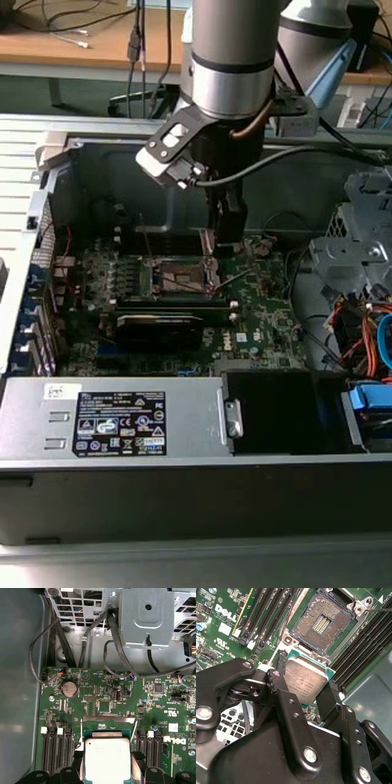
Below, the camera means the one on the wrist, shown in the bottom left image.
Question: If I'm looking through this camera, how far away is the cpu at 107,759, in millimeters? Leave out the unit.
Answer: 141

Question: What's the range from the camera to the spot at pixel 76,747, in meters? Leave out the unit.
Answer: 0.213

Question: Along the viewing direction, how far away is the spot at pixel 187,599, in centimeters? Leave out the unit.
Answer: 16.7

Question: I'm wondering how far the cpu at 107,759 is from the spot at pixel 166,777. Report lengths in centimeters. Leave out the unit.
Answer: 5.3

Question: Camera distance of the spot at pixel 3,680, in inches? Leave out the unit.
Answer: 5.3

